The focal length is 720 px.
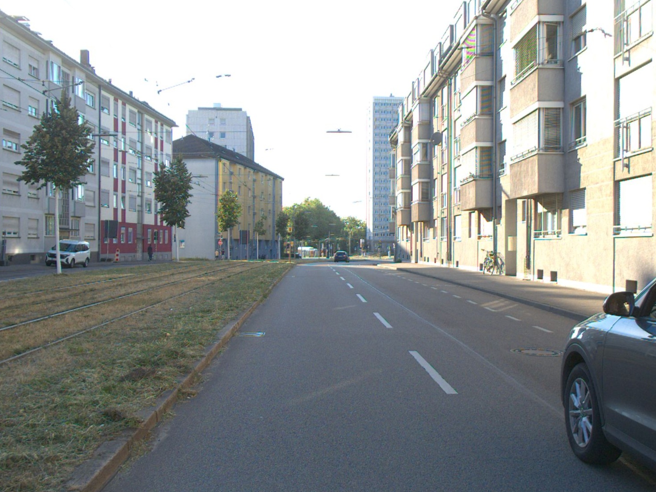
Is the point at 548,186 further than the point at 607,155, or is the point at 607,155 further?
the point at 548,186

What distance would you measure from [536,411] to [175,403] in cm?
335

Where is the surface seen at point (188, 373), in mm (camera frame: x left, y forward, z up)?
(1513, 7931, -1329)

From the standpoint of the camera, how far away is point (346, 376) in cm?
837

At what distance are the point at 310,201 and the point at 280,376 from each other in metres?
65.8

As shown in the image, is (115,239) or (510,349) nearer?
(510,349)

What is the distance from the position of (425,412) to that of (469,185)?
2932cm

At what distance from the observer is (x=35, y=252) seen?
2077 inches

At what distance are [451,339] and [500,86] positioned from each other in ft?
77.7

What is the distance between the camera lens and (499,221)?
33.0m

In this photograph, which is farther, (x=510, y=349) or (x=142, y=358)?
(x=510, y=349)

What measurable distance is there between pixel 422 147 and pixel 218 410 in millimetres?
47545

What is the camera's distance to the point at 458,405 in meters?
6.81

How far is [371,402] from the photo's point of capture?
7036mm

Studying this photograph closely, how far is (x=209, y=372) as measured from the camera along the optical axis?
8649mm

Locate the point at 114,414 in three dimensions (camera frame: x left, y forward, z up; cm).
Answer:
(169, 577, -127)

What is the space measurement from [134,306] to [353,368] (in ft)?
31.4

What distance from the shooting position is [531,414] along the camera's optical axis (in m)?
6.61

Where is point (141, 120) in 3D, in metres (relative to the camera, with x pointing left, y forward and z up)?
(20.07, 78.56, 12.88)

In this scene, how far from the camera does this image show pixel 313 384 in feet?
26.3

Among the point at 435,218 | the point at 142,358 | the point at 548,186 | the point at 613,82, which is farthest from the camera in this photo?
the point at 435,218

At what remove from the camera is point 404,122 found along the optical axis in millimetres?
62988

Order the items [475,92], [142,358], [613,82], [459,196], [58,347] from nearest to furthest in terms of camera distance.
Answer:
[142,358]
[58,347]
[613,82]
[475,92]
[459,196]
